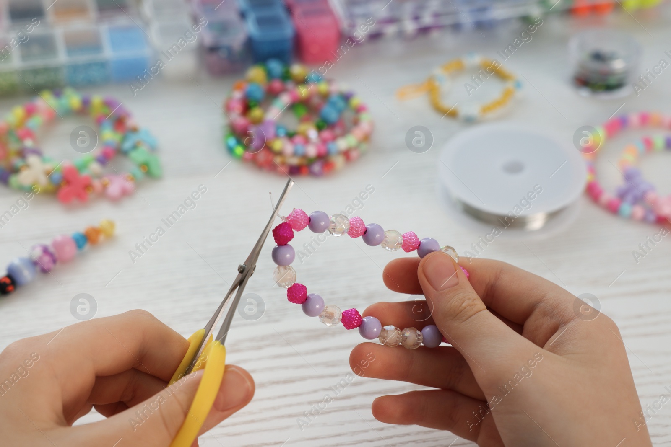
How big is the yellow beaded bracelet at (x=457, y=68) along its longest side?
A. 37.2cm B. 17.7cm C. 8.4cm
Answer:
C. 8.4cm
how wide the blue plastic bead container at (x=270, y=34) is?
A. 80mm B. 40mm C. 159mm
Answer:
B. 40mm
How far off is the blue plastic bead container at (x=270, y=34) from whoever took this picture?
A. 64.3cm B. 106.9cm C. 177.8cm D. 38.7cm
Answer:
A. 64.3cm
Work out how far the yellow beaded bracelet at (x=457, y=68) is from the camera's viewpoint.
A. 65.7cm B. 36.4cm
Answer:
A. 65.7cm
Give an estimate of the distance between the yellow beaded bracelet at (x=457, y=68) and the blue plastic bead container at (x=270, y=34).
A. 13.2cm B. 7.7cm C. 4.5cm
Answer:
A. 13.2cm
